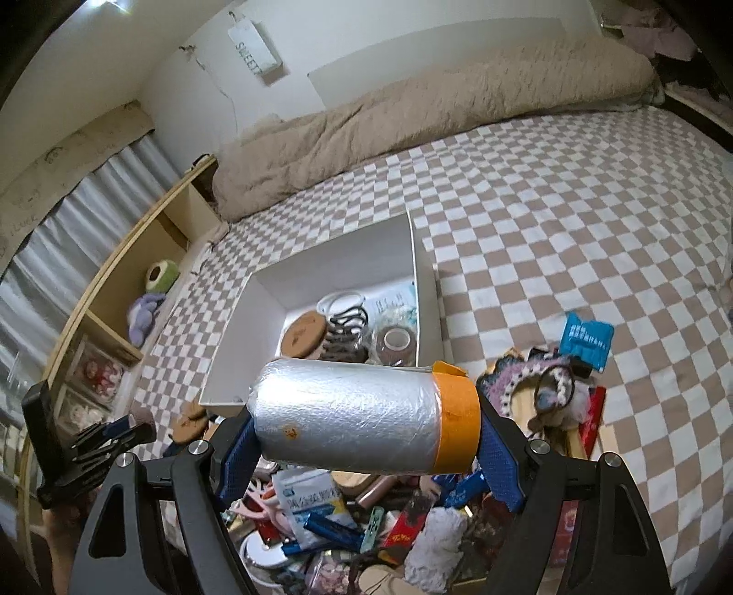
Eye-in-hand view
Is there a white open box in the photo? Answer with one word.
Yes
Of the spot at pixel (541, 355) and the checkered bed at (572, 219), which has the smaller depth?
That would be the spot at pixel (541, 355).
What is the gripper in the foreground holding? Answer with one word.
Roll
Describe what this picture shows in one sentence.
A black gripper with blue pads holds a silver roll with an orange end over a pile of assorted small items and a white open box, on a bed with a checkered cover.
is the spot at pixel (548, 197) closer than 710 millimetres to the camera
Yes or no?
Yes
